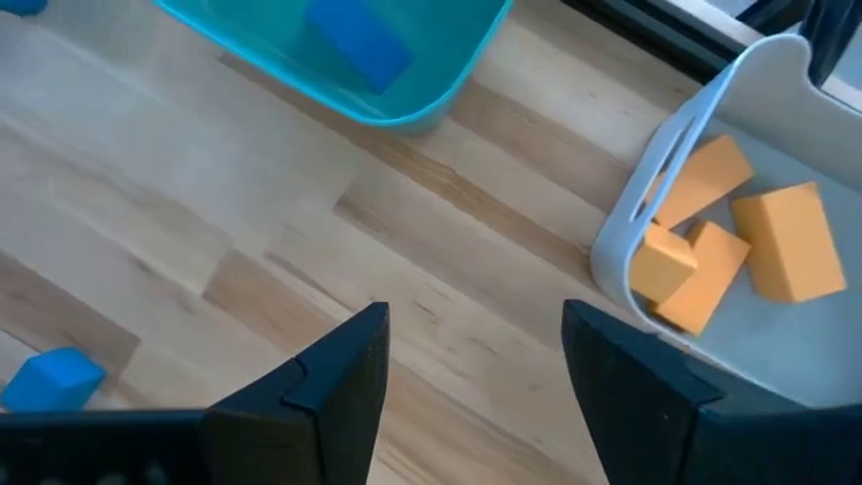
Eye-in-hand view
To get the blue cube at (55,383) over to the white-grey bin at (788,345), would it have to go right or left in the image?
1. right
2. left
1
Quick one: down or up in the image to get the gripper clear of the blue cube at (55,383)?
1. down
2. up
2
